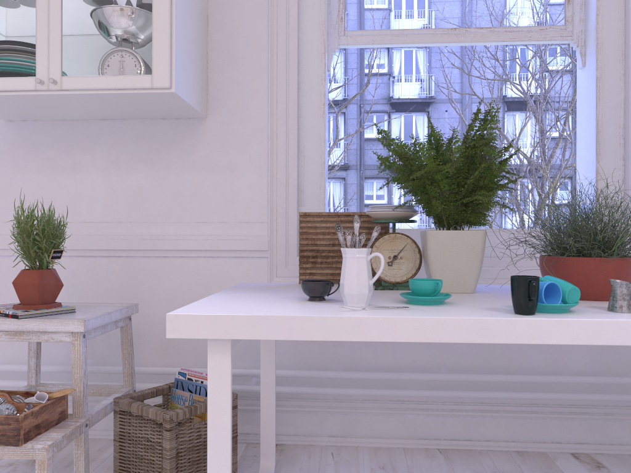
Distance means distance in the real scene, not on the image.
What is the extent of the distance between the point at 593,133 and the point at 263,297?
1476 millimetres

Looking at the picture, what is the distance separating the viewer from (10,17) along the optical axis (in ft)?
5.81

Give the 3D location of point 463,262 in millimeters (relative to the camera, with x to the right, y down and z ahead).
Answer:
(403, 71, 1486)

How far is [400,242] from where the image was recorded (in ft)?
5.36

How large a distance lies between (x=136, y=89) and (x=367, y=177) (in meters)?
3.82

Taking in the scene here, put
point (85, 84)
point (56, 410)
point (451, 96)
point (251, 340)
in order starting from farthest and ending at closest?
point (451, 96), point (251, 340), point (85, 84), point (56, 410)

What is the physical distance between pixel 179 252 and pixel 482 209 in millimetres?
1171

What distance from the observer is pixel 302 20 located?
2139 mm

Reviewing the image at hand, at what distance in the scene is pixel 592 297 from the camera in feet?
4.38

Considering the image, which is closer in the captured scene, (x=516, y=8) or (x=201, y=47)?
(x=201, y=47)

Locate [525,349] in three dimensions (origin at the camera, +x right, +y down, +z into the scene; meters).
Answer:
(0.79, 0.42, 2.05)

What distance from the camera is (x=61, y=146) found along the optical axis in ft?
7.12

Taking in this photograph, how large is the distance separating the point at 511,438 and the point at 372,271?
3.06ft

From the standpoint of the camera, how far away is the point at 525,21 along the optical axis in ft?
7.18

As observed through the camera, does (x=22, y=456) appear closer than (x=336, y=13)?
Yes

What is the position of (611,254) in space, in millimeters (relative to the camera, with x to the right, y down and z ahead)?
(726, 43, 1339)

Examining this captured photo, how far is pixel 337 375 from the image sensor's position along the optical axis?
203 cm

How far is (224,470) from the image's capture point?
3.72ft

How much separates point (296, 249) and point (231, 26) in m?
0.90

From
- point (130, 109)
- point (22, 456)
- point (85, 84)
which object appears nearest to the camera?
point (22, 456)

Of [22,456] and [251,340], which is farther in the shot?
[251,340]

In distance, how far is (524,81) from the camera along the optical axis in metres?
5.31

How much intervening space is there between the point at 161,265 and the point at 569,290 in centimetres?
152
